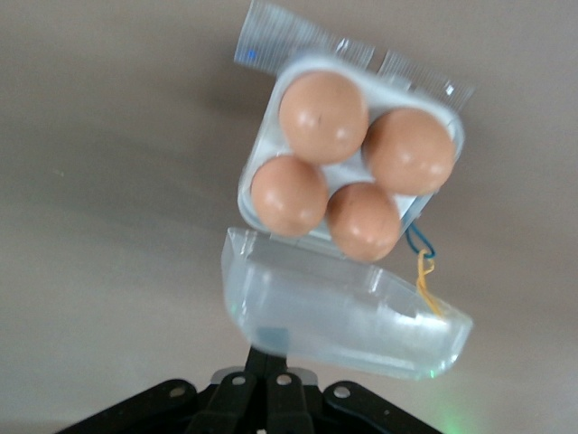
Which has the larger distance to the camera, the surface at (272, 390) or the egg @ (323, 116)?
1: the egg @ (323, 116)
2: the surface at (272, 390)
1

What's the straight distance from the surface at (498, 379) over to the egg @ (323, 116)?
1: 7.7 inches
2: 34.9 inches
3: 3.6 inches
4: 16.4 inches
4

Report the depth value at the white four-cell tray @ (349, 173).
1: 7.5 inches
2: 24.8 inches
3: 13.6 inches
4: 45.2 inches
1

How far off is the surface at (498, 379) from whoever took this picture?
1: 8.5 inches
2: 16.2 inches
2

